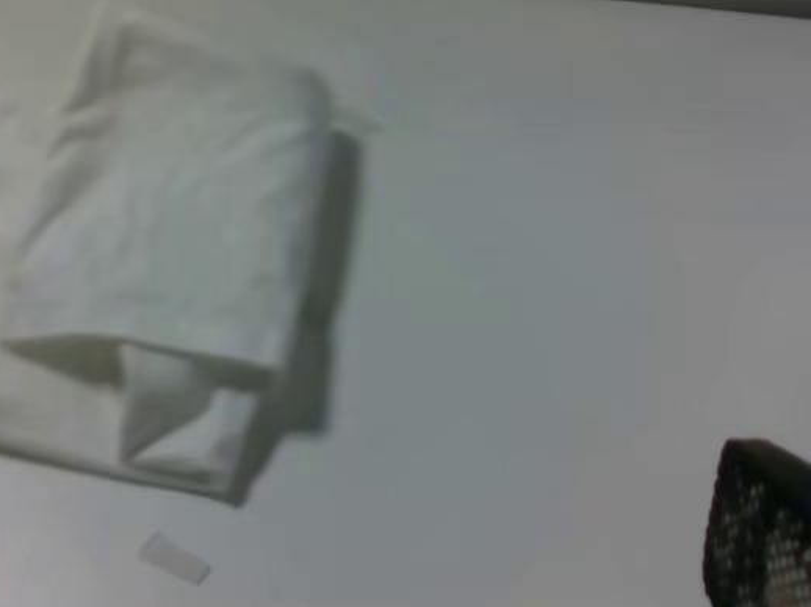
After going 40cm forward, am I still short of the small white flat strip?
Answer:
No.
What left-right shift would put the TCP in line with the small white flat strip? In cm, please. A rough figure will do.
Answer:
Left 5cm.
